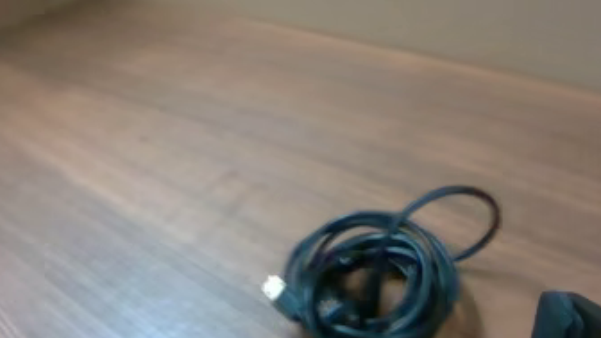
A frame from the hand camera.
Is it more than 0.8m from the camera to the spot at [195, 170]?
No
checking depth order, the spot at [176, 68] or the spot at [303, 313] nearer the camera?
spot at [303, 313]
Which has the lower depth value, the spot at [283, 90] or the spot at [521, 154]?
spot at [521, 154]
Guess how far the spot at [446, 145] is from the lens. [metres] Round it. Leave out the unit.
0.54
